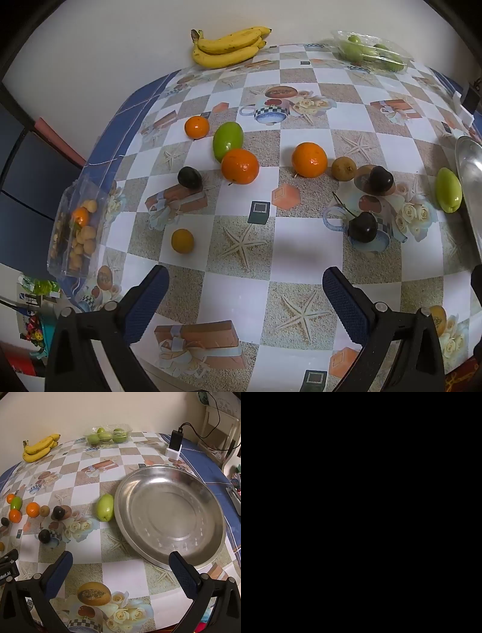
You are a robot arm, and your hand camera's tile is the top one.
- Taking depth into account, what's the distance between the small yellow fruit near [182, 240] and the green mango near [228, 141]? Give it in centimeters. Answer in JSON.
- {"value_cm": 12.1}
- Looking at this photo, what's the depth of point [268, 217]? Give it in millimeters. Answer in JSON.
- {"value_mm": 184}
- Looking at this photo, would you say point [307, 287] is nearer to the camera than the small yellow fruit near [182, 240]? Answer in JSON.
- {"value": true}
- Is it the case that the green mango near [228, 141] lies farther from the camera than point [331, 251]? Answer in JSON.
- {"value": true}
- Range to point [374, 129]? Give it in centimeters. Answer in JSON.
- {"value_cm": 18.6}
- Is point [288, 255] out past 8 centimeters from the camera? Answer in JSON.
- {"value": true}
